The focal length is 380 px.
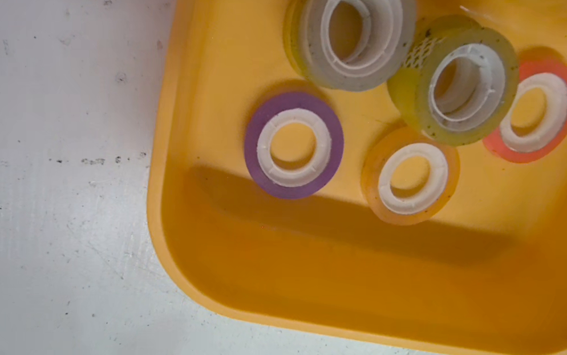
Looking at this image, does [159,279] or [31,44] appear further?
[159,279]

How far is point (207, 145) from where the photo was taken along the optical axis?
0.205 m

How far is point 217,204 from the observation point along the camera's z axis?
0.214m

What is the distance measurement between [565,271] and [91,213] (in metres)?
0.274

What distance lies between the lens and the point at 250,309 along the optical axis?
168 mm

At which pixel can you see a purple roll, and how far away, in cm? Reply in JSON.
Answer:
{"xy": [292, 144], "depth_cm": 21.2}

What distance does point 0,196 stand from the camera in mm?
193

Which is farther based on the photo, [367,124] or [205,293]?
[367,124]

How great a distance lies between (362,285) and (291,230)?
0.049 metres

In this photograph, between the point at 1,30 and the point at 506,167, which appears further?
the point at 506,167

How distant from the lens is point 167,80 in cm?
13.2

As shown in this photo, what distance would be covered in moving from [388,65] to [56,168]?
0.171 metres

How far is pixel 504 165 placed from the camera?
242mm

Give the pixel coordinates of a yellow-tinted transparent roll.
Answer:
[457,81]

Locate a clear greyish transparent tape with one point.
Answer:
(355, 30)

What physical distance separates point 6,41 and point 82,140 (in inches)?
2.08

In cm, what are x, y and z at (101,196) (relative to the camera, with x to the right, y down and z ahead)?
(-10.2, 1.0, 20.4)

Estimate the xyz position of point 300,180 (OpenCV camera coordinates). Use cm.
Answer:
(0.8, 0.2, 21.3)

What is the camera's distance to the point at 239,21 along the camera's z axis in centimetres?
19.1

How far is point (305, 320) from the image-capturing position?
0.174 metres
